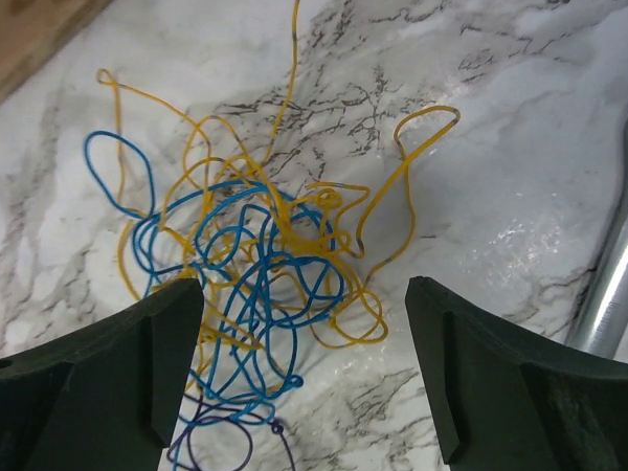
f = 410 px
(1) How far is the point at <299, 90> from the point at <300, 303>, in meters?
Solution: 0.099 m
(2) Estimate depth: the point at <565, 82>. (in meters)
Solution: 0.161 m
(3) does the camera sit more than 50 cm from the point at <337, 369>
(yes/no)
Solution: no
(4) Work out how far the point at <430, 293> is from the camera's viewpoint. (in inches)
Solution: 4.9 in
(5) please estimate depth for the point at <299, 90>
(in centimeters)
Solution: 18.4 cm
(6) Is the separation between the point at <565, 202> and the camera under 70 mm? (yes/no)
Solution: no
